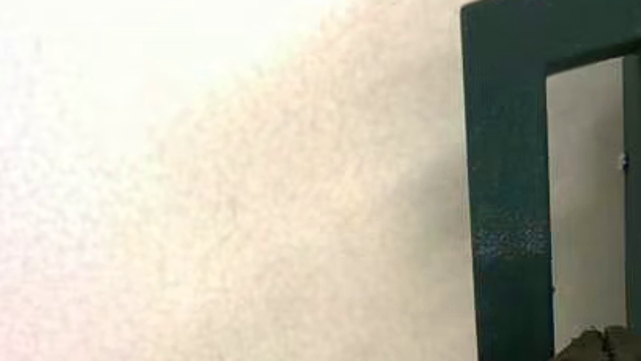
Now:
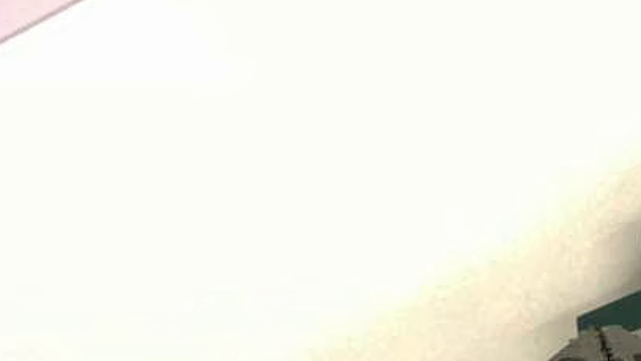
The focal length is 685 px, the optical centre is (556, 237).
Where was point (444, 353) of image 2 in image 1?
[104, 309]
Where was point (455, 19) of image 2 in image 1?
out of view
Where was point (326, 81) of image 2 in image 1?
out of view
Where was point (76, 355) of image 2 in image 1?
out of view
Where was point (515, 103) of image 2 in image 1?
out of view
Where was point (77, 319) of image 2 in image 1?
out of view
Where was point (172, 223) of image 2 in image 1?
out of view
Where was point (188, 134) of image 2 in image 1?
out of view
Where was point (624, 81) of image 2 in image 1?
out of view
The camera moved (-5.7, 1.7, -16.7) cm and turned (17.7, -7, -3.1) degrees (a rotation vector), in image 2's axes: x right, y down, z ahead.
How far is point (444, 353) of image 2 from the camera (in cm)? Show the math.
Same point in image 1: (104, 309)
Lens distortion: small
Without the rotation = (104, 309) rotated by (-17.7, 7, 3.1) degrees = (179, 500)
Shift in x = 179 − 444 = -265 px
Pixels from centre = 179 − 556 = -377 px
Depth = (focal length × move right − pixels from centre × move ahead) / shift = (685 × (-5.7) − (-377) × (-16.7)) / (-265) = (-3904.5 − 6295.9) / (-265) = -10200.4 / (-265) = 38.5 cm
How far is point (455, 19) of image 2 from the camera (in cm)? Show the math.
Same point in image 1: out of view, so can't triangulate
Estimated depth ≈ 40.9 cm
